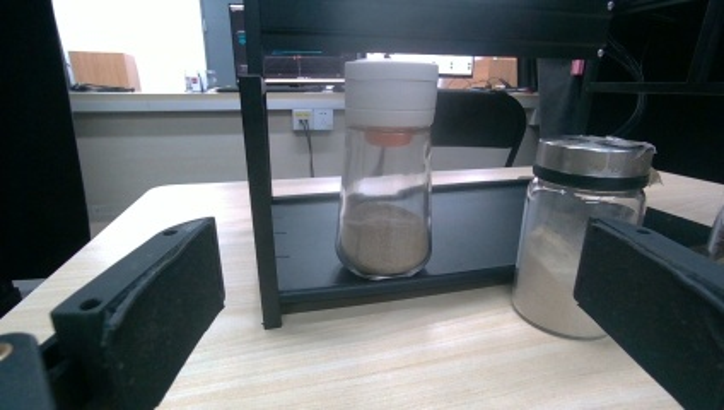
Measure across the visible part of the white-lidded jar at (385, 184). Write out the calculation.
Physical size ≈ 15.5 cm
Endpoints: (382, 279), (390, 61)
Size in the image = sqrt((390 - 382)^2 + (279 - 61)^2) = 218 px
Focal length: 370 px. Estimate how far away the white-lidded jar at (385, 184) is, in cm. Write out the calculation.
Depth = focal length * physical size / size in the image = 370 * 15.5 / 218 = 26.3 cm
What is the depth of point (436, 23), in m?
0.418
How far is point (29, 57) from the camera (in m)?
1.090
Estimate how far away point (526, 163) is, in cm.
204.9
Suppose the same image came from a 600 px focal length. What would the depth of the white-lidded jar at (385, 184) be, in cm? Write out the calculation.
Depth = focal length * physical size / size in the image = 600 * 15.5 / 218 = 42.7 cm
